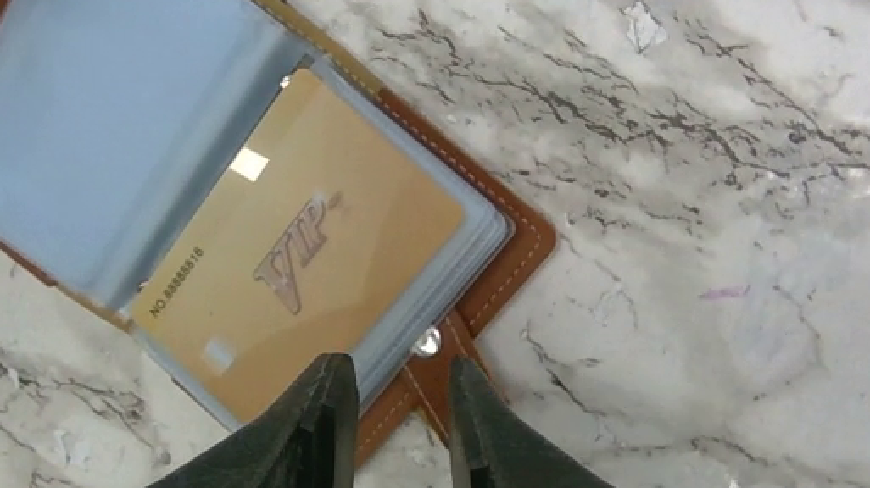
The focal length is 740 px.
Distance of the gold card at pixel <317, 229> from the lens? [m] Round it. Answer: roughly 0.18 meters
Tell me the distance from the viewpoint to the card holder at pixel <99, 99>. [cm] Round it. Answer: roughly 20 centimeters
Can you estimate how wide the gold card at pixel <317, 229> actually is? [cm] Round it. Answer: roughly 5 centimeters
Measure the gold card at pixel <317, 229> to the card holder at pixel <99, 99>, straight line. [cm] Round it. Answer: roughly 7 centimeters
